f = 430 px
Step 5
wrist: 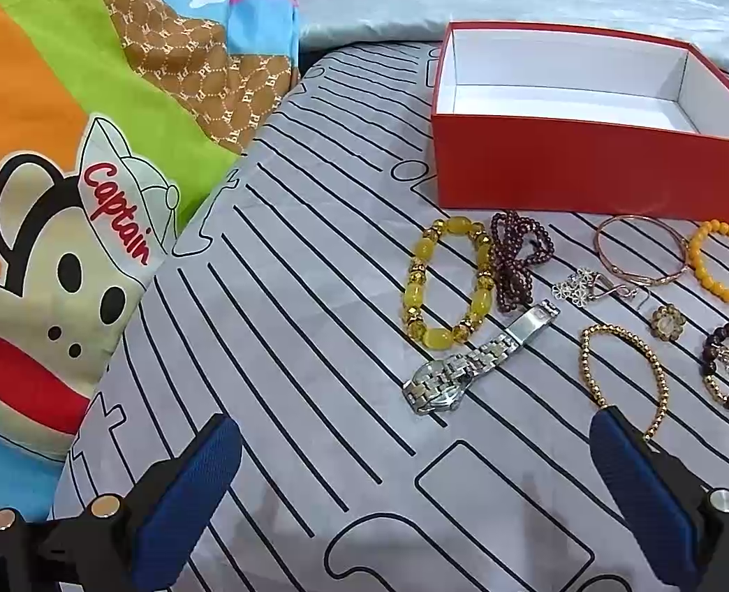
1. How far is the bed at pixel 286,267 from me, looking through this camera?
0.251 meters
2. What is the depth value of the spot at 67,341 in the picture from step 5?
0.216 meters
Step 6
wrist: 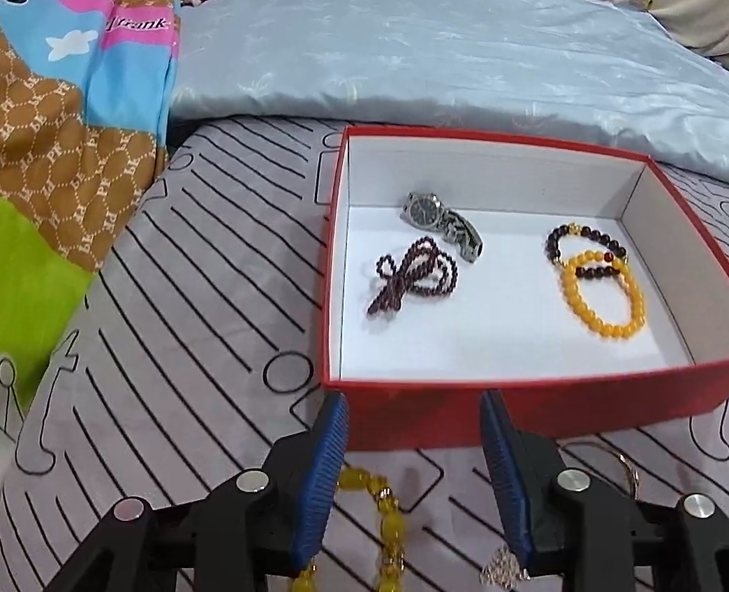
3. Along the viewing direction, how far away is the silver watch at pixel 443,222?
0.283 meters
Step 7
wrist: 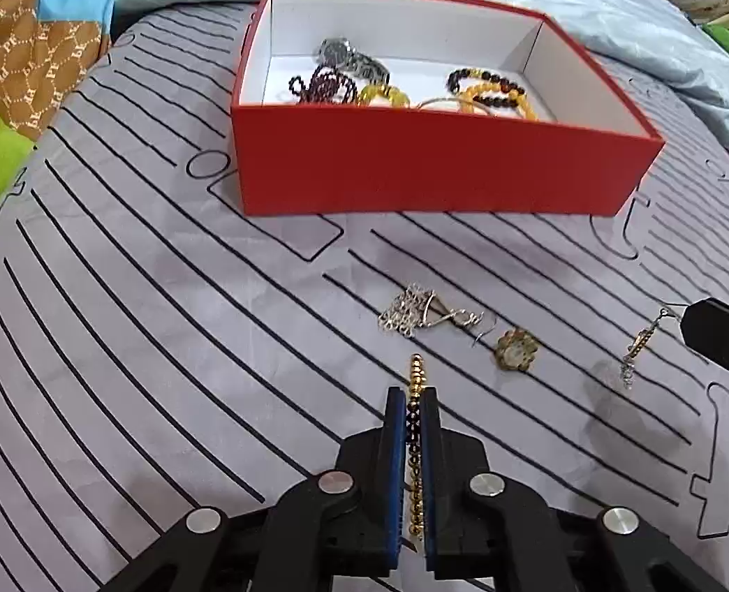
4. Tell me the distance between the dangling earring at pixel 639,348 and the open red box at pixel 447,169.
0.136 meters
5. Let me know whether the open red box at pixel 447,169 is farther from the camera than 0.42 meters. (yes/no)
No
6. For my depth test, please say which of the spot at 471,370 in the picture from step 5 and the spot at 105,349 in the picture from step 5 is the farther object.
The spot at 105,349 in the picture from step 5
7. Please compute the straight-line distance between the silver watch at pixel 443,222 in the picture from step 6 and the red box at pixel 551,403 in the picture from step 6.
0.159 meters
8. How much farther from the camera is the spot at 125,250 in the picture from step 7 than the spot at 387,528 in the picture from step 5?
0.037 meters
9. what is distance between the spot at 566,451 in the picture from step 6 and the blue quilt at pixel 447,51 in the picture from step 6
0.461 meters
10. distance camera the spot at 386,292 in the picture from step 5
0.228 meters
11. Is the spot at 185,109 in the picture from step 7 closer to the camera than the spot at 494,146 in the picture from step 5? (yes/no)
No
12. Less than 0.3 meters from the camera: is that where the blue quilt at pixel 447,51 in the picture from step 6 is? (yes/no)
No
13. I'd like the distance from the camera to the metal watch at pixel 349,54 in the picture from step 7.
0.288 meters
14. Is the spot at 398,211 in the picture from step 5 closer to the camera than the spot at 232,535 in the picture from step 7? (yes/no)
No
